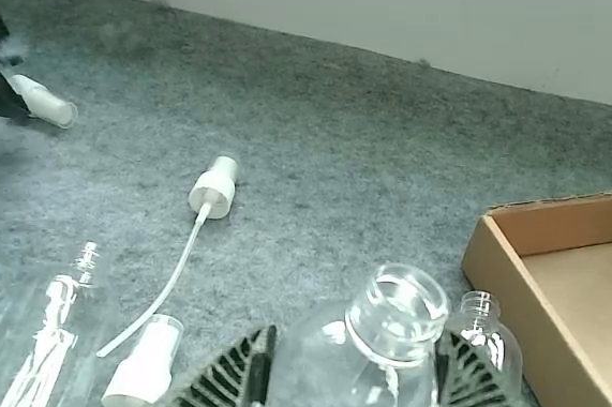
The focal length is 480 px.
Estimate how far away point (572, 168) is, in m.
0.357
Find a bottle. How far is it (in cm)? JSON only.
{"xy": [35, 357], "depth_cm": 21.1}
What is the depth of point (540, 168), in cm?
35.2
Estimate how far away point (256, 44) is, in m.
0.424
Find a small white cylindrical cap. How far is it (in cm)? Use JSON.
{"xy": [45, 106], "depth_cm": 30.6}
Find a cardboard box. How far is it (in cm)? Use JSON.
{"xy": [554, 258], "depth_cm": 28.9}
